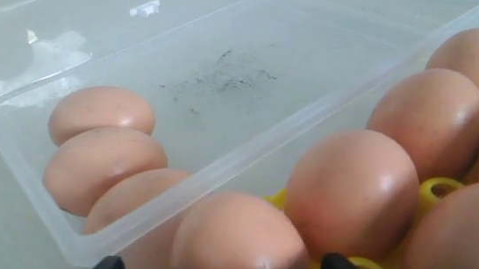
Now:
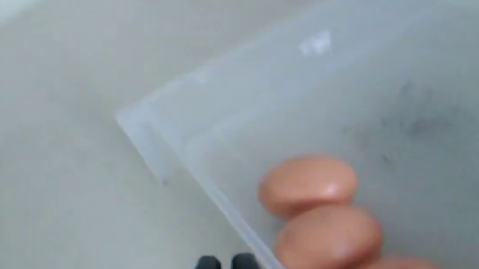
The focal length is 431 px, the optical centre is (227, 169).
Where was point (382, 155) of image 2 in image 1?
[190, 105]
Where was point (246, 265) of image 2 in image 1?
on the gripper
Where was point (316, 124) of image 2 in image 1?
[135, 83]
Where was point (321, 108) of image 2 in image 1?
[144, 70]
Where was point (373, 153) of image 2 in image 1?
[182, 104]
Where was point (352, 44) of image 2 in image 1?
[184, 21]
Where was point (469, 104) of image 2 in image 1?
[274, 67]
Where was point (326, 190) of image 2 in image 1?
[114, 116]
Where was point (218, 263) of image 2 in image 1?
on the gripper
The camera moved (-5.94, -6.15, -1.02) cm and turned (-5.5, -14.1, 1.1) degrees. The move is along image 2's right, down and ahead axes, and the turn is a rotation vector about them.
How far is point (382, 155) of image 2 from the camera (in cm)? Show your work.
Match in image 1: (190, 105)
Lens distortion: small
Without the rotation = (190, 105) rotated by (5.5, 14.1, -1.1) degrees = (295, 61)
Parallax in y = 61 − 155 = -94 px
Pixels from centre = 61 − 169 = -108 px
Depth = (focal length × move down − pixels from centre × move ahead) / parallax = (431 × (-6.15) − (-108) × (-1.02)) / (-94) = (-2650.65 − 110.16) / (-94) = -2760.81 / (-94) = 29.4 cm
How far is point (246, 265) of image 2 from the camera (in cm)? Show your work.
Match in image 1: it moves with the camera, so can't triangulate
Depth ≈ 10.9 cm
